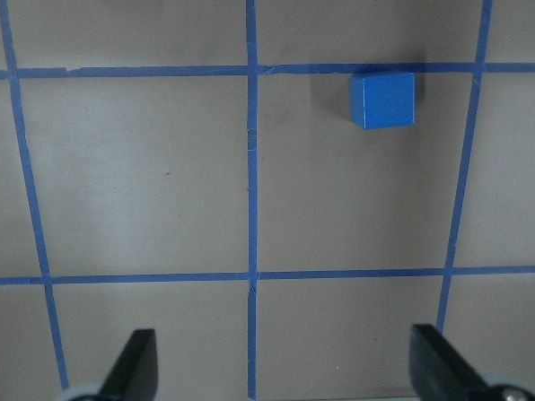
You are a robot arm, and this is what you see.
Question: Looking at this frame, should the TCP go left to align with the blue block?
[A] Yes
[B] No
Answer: [B] No

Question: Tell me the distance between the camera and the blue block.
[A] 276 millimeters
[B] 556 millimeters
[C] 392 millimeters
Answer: [C] 392 millimeters

